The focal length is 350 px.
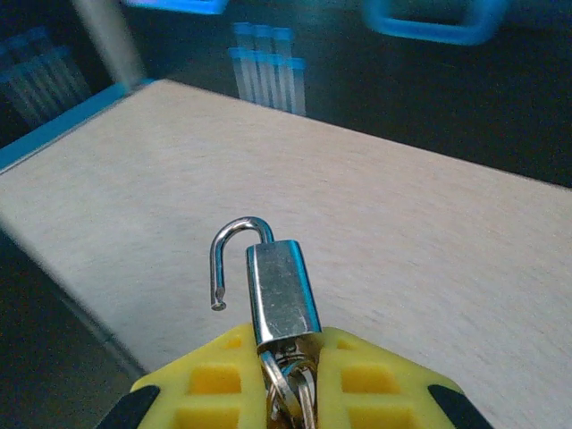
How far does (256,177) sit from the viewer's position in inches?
18.79

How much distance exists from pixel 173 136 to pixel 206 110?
8.3cm

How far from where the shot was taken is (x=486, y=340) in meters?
0.299

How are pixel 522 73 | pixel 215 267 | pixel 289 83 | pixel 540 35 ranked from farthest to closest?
1. pixel 289 83
2. pixel 522 73
3. pixel 540 35
4. pixel 215 267

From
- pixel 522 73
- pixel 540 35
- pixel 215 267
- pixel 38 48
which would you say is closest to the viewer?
pixel 215 267

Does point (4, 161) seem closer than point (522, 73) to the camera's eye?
No

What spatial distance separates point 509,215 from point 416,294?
5.99 inches

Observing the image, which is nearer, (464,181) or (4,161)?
(464,181)

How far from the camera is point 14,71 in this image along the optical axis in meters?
0.604

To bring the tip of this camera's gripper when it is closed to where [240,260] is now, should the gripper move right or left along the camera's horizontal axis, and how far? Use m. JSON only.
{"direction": "left", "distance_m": 0.053}

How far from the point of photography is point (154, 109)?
64.0cm

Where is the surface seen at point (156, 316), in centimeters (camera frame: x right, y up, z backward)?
(-13.1, -9.9, -35.1)

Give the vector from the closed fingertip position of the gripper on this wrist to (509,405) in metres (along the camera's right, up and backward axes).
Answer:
(0.169, -0.108, -0.171)

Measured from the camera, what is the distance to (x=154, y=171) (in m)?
0.513

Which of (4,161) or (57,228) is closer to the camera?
(57,228)

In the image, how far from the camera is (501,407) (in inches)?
10.40

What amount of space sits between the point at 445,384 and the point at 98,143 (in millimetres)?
644

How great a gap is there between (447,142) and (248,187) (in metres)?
0.265

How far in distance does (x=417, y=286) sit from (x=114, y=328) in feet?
0.993

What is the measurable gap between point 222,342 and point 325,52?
0.467 meters

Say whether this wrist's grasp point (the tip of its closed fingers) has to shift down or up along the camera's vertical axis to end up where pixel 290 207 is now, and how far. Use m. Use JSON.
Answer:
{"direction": "up", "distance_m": 0.047}

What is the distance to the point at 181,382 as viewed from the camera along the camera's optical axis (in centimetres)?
6.6

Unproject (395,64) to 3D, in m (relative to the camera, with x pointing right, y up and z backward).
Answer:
(0.132, 0.187, -0.425)

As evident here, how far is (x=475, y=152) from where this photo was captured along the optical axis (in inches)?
17.25

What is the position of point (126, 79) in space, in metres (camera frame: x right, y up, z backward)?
(-0.346, 0.299, -0.746)

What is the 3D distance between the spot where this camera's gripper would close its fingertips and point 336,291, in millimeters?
260

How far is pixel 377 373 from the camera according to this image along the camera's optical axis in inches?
2.76
